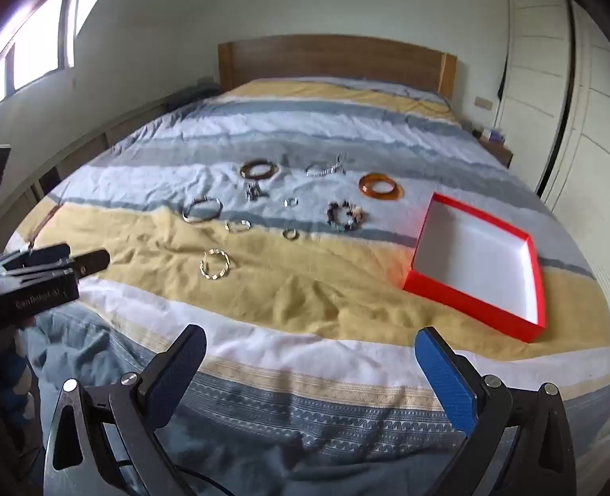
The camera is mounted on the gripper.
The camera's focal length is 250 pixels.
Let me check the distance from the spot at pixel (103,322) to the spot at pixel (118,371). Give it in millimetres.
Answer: 71 mm
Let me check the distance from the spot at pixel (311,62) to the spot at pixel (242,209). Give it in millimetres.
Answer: 1663 mm
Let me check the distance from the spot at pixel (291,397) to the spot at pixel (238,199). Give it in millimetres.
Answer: 322 mm
